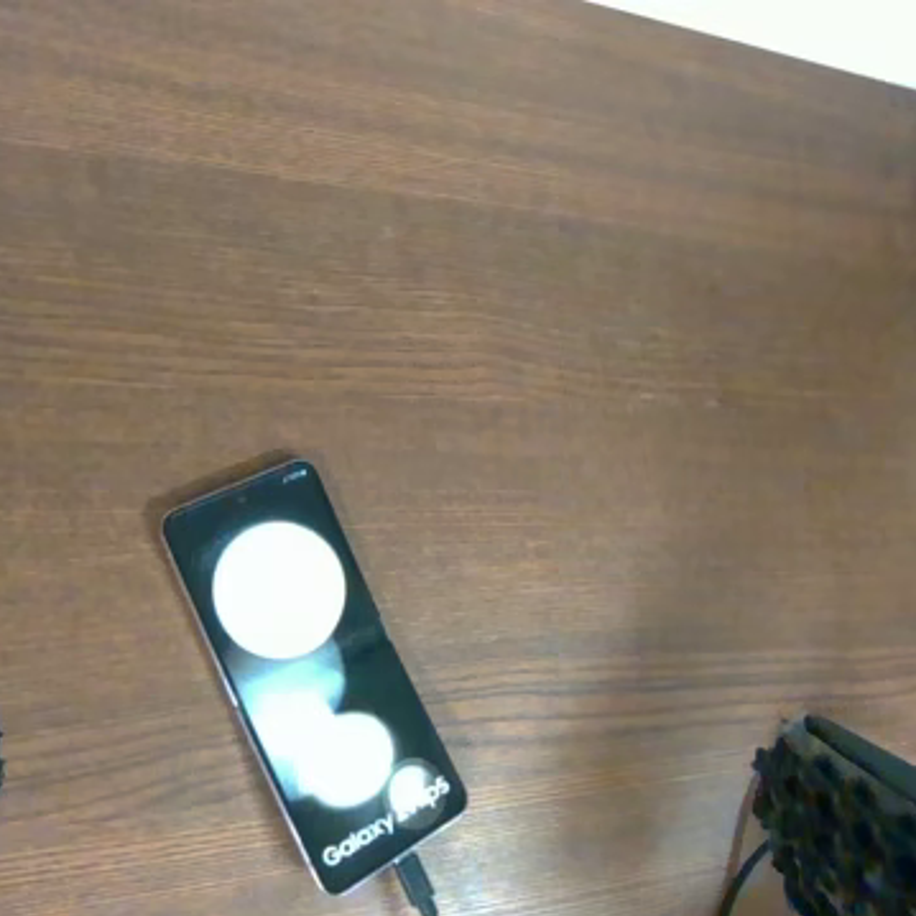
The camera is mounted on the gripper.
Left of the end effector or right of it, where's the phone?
left
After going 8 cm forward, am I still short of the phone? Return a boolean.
true
